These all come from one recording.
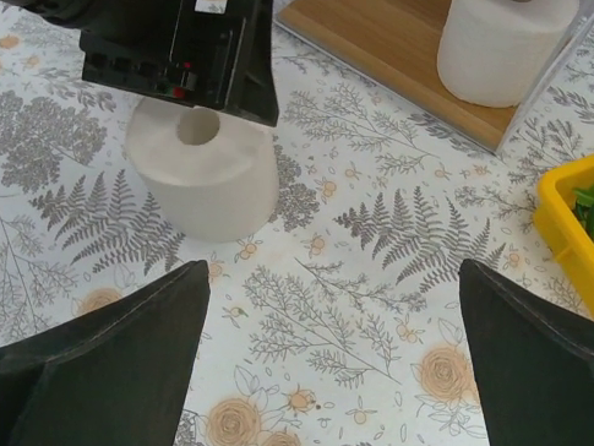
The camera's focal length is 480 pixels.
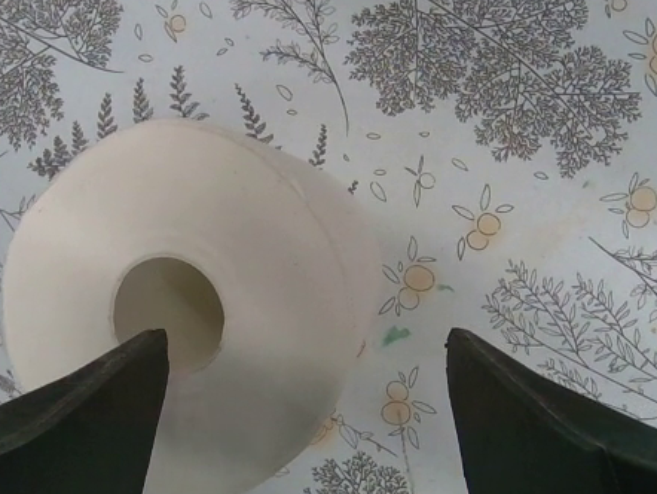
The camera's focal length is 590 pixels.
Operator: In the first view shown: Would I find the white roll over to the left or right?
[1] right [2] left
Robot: 1
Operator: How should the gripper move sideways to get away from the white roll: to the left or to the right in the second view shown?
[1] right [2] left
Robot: 1
